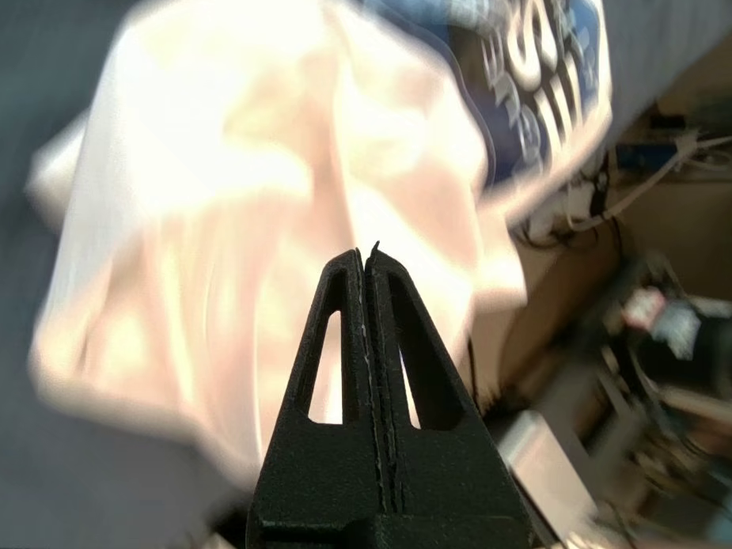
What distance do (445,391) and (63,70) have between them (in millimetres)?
185

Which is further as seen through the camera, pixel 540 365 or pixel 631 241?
pixel 631 241

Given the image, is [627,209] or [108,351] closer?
[108,351]

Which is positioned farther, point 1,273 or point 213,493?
point 213,493

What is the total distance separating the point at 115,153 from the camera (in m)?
0.164

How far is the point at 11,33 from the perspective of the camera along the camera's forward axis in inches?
6.88

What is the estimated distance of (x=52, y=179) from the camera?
0.178 metres

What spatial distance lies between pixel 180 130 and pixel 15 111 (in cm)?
6.4

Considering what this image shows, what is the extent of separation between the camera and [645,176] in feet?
4.179

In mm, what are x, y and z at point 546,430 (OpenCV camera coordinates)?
(148, 129, 436)

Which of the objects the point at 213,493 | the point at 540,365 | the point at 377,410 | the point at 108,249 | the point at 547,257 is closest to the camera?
the point at 377,410

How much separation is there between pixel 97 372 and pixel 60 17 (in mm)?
134

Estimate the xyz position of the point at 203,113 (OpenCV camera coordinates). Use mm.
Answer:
(-59, -58, 182)

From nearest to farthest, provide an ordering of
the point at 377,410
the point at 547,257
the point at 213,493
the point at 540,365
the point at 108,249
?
the point at 377,410 < the point at 108,249 < the point at 213,493 < the point at 540,365 < the point at 547,257

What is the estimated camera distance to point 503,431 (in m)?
0.432

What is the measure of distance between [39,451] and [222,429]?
0.239 ft

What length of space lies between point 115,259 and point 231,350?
0.185ft

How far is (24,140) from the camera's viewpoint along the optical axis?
180mm

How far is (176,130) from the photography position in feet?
0.575

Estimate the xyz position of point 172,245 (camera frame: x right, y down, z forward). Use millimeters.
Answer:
(-67, -10, 174)

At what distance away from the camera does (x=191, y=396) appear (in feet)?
0.654

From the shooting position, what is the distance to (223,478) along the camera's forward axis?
253 mm

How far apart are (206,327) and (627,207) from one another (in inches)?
53.18
